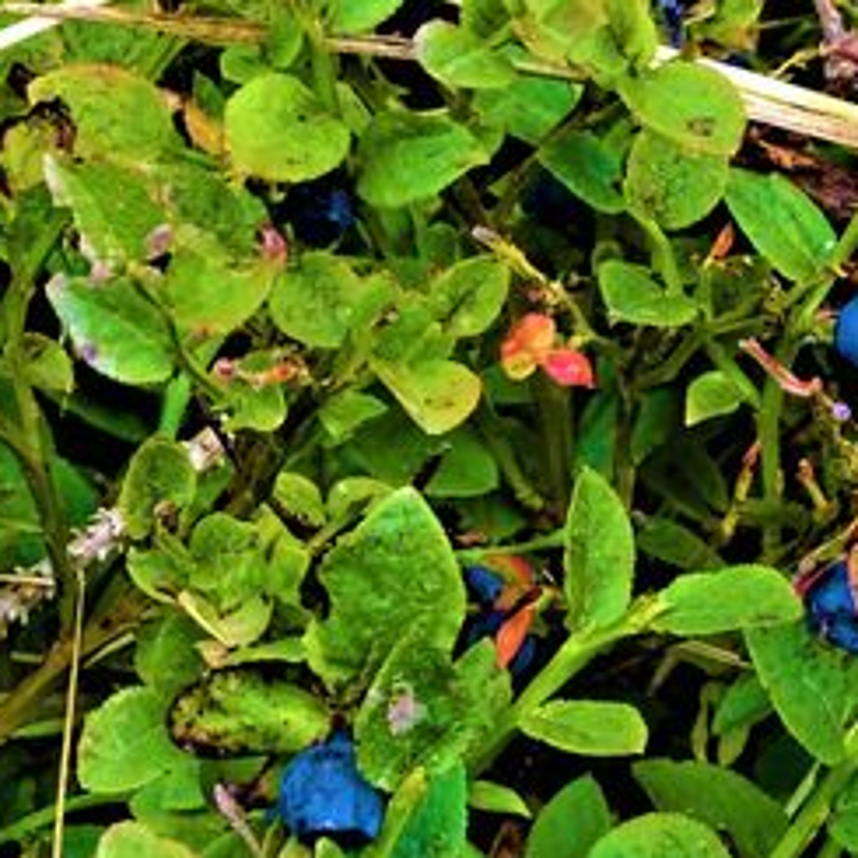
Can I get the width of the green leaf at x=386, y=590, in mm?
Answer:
14 millimetres
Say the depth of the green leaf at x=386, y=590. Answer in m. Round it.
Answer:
0.29 metres
